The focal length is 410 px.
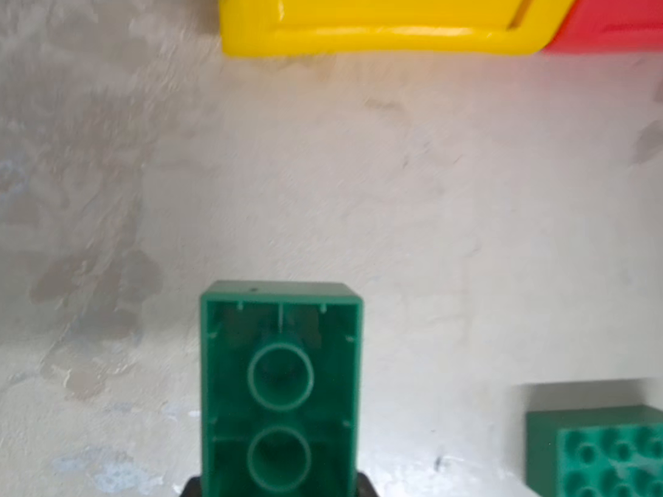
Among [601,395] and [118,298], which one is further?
[601,395]

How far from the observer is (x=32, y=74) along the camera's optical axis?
143 mm

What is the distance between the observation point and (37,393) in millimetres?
141

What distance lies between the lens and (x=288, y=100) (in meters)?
0.169

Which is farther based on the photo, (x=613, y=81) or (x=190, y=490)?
(x=613, y=81)

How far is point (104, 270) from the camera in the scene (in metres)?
0.148

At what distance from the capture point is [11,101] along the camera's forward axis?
0.460 feet

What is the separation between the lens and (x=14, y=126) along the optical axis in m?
0.140

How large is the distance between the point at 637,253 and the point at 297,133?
6.64 inches

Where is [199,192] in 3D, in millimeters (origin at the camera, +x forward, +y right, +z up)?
(159, -54, 21)

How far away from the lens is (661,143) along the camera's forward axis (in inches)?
8.58

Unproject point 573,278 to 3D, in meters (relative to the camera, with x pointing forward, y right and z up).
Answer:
(0.204, 0.108, -0.013)

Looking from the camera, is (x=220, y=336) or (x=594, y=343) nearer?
(x=220, y=336)

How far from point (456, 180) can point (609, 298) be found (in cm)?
9.1

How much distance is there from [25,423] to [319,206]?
0.457ft

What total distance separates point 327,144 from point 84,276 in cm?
10.9

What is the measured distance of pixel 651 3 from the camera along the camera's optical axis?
0.544ft

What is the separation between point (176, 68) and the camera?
15.7 centimetres

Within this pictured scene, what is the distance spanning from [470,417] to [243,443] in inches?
5.36

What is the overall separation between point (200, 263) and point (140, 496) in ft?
0.294

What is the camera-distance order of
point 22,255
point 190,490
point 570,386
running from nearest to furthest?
point 190,490
point 22,255
point 570,386

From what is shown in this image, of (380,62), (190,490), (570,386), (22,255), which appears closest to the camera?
(190,490)

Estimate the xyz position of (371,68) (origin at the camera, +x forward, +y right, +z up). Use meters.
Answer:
(0.179, 0.015, 0.071)
